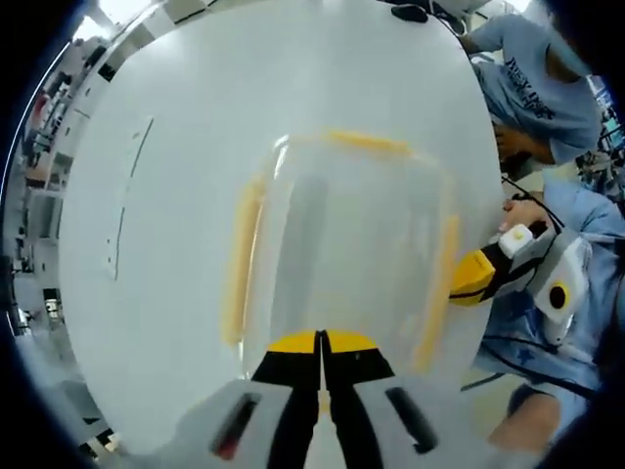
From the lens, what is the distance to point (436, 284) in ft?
0.615

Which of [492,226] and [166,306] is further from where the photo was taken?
[166,306]

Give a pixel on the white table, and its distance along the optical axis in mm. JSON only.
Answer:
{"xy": [176, 195], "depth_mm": 225}

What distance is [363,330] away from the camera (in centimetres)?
19.1

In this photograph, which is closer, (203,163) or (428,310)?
(428,310)

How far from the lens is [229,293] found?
20.8 centimetres

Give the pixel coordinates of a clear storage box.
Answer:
[342, 254]

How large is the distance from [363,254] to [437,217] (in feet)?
0.303

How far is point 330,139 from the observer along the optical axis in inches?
8.27

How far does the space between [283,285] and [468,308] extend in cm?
21.6

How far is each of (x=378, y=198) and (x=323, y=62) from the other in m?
0.219

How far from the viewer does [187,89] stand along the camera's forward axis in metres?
0.244

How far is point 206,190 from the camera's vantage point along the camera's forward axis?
220mm

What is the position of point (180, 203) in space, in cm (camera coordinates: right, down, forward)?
(-16.8, -3.9, 22.3)

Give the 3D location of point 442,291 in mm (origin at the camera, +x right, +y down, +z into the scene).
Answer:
(140, 62, 186)

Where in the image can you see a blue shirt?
(533, 88)

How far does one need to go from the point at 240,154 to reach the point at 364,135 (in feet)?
0.471

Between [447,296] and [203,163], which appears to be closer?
[447,296]

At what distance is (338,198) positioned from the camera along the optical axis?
20.4 centimetres

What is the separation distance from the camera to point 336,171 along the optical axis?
20.6 cm
